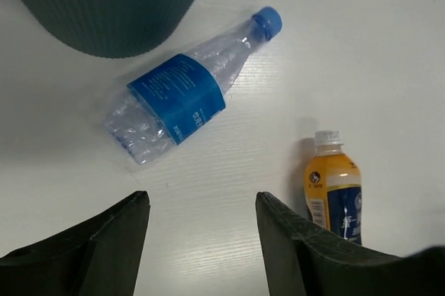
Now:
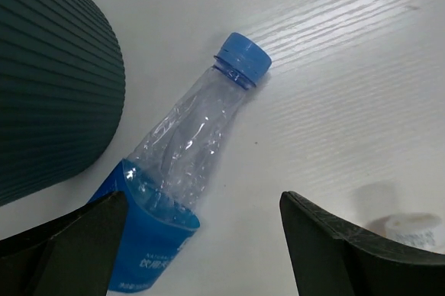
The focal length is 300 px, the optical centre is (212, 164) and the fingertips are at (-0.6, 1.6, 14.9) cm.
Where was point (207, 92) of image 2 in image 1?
[245, 30]
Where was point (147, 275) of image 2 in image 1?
[190, 127]
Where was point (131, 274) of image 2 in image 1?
[185, 121]
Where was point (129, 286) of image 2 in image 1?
[177, 131]
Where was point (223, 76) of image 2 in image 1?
[257, 25]
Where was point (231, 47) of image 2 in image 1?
[265, 13]
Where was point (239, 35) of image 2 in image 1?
[271, 8]
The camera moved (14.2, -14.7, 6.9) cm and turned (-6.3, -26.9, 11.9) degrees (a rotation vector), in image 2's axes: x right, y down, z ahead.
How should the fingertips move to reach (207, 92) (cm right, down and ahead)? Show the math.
In image 1: (245, 30)
Lens distortion: small
Corrected for the turn = (245, 30) rotated by (6.3, 26.9, -11.9) degrees = (372, -60)
Parallax in x = 372 - 207 = 165 px
Pixels from centre = 372 - 212 = 160 px
Depth = (focal length * move right - pixels from centre * move ahead) / parallax = (300 * 14.2 - 160 * 6.9) / 165 = (4260 - 1104) / 165 = 3156 / 165 = 19.1 cm
Right of the camera = (x - centre x) * depth / focal length = (207 - 212) * 19.1 / 300 = -0.3 cm
Down from the camera = (y - centre y) * depth / focal length = (92 - 164) * 19.1 / 300 = -4.6 cm
From the fingertips = (right, down, depth) - fingertips = (-0.3, -4.6, 19.1) - (-0.6, 1.6, 14.9) = (0.3, -6.2, 4.2) cm
Between the fingers? no
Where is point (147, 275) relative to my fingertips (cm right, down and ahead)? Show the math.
In image 1: (190, 127)
Lens distortion: small
Corrected for the turn = (190, 127) rotated by (6.3, 26.9, -11.9) degrees = (326, 79)
Parallax in y = 79 - 275 = -196 px
Pixels from centre = 79 - 164 = -85 px
Depth = (focal length * move down - pixels from centre * move ahead) / parallax = (300 * (-14.7) - (-85) * 6.9) / (-196) = (-4410 - (-586.5)) / (-196) = -3823.5 / (-196) = 19.5 cm
Right of the camera = (x - centre x) * depth / focal length = (147 - 212) * 19.5 / 300 = -4.2 cm
Down from the camera = (y - centre y) * depth / focal length = (275 - 164) * 19.5 / 300 = 7.2 cm
From the fingertips = (right, down, depth) - fingertips = (-4.2, 7.2, 19.5) - (-0.6, 1.6, 14.9) = (-3.6, 5.6, 4.6) cm
Between the fingers? no
